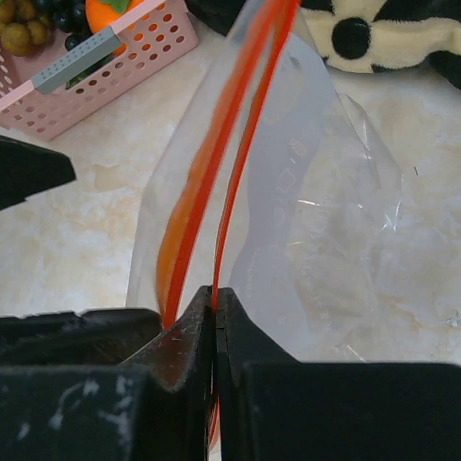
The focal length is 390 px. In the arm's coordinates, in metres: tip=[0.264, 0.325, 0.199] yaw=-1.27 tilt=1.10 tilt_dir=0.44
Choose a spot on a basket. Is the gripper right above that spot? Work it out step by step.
Basket: at (21, 94)
Spot straight below the gripper: (277, 312)
Offset right in the image: about -0.195 m
Offset up in the image: about 0.176 m
Image right, in the arm's axes = (cos(yaw), sin(yaw)) = (cos(-1.27), sin(-1.27)) = (0.296, -0.955)
Image up, in the arm's axes = (-sin(yaw), cos(yaw)) = (0.955, 0.296)
Move = offset right * image right + offset up * image up = -0.195 * (0.296, -0.955) + 0.176 * (0.955, 0.296) = (0.110, 0.238) m
New position = tip + move = (0.264, 0.325) + (0.110, 0.238) = (0.374, 0.563) m
Distance to move = sqrt(0.110^2 + 0.238^2) = 0.262 m
Lined up (within 0.02 m)? 0.262 >= 0.02, so no
